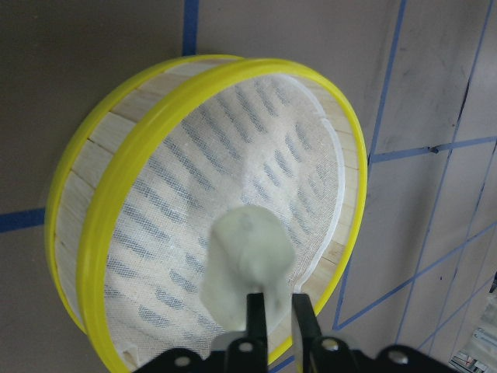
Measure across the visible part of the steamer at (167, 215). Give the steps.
True span ≈ 21.4 cm
Opposite edges: (48, 263), (362, 139)
Span in pixels = sqrt((362 - 48)^2 + (263 - 139)^2) = 338 px
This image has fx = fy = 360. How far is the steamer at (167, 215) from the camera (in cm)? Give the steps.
Distance = focal length * true span / span in pixels = 360 * 21.4 / 338 = 22.8 cm
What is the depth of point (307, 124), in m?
0.269
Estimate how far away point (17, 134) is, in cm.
17.3
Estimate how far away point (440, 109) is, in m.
0.487
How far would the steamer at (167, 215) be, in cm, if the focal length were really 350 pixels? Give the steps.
Distance = focal length * true span / span in pixels = 350 * 21.4 / 338 = 22.2 cm
